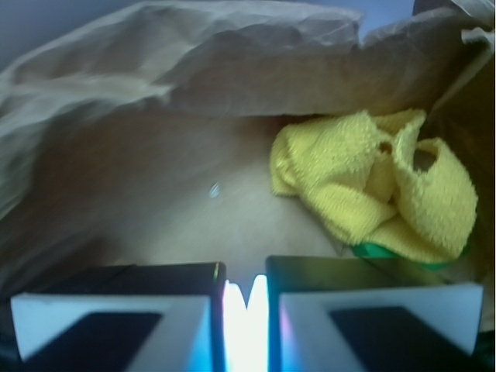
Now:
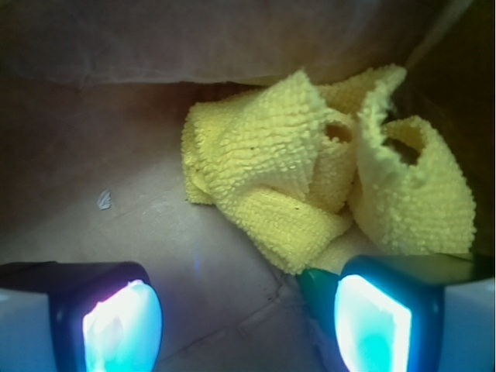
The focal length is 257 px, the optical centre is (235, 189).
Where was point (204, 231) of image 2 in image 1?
[284, 214]
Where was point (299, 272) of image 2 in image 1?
[357, 242]
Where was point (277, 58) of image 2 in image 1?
[348, 101]
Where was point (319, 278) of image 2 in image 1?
[372, 248]
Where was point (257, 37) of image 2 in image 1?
[337, 90]
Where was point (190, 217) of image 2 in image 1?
[274, 204]
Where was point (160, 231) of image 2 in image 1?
[253, 213]
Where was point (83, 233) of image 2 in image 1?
[200, 213]
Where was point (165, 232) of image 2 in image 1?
[256, 214]
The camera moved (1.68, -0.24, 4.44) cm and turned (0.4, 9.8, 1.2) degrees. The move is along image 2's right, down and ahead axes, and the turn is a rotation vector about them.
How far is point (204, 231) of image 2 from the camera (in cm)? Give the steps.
Match in image 1: (284, 214)
Lens distortion: small
Without the rotation = (284, 214) rotated by (-0.4, -9.8, -1.2) degrees = (240, 215)
Shift in x = 240 - 204 = 36 px
Pixels from centre = 240 - 235 = 5 px
Depth = (focal length * move right - pixels from centre * move ahead) / shift = (257 * 1.68 - 5 * 4.44) / 36 = (431.76 - 22.2) / 36 = 409.56 / 36 = 11.4 cm
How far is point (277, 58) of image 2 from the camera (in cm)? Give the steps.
Match in image 1: (348, 101)
Lens distortion: small
Without the rotation = (348, 101) rotated by (-0.4, -9.8, -1.2) degrees = (297, 106)
Shift in y = 106 - 58 = 48 px
Pixels from centre = 106 - 189 = -83 px
Depth = (focal length * move down - pixels from centre * move ahead) / shift = (257 * (-0.24) - (-83) * 4.44) / 48 = (-61.68 - (-368.52)) / 48 = 306.84 / 48 = 6.4 cm
